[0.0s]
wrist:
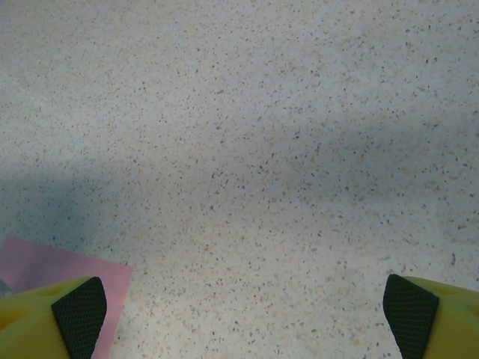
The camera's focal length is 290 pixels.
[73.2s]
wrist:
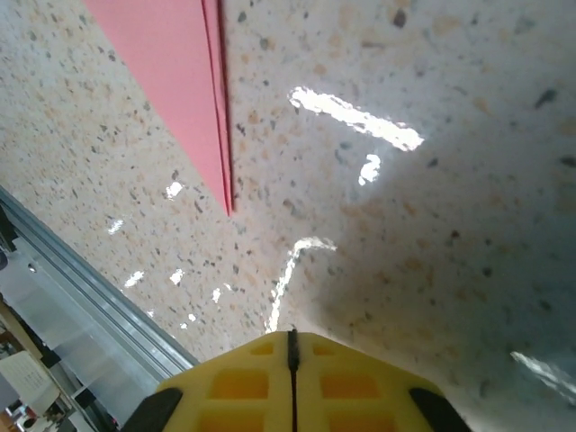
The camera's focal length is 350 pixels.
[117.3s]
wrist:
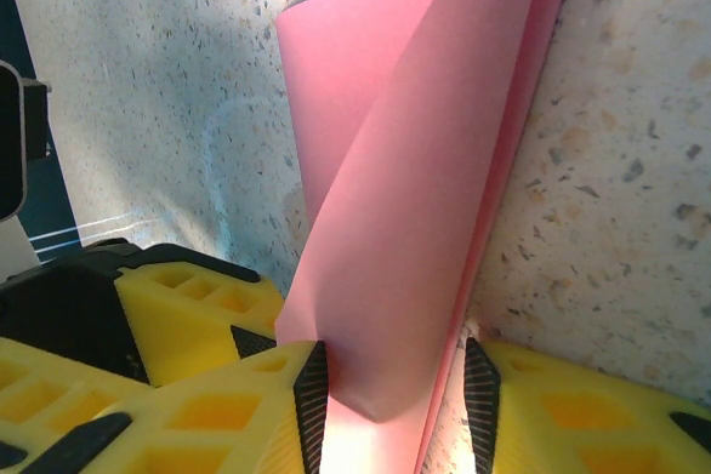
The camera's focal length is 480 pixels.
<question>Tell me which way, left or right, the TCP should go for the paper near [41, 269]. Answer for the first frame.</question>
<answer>left</answer>
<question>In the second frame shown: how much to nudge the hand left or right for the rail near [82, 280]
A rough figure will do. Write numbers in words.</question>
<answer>left by six inches</answer>
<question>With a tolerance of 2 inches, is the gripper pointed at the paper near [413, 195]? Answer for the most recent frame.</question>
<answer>yes</answer>
